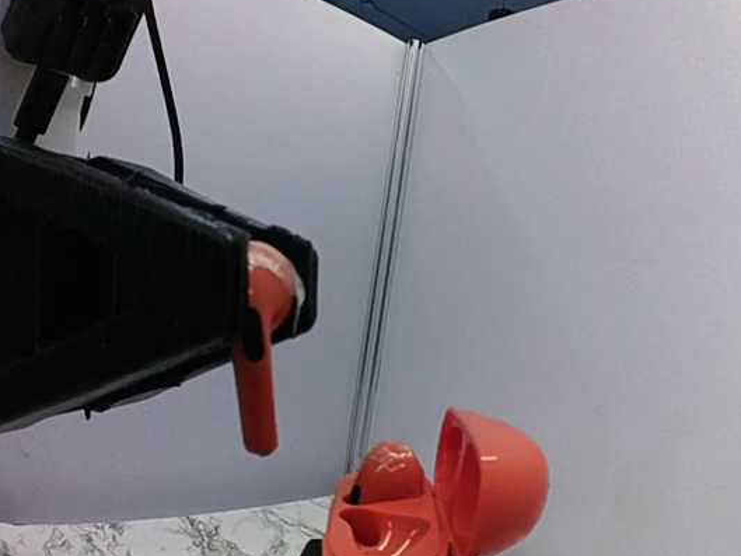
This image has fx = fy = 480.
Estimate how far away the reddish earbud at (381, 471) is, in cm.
9.0
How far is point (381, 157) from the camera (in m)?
0.951
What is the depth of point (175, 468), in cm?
72.3
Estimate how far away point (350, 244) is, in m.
0.924
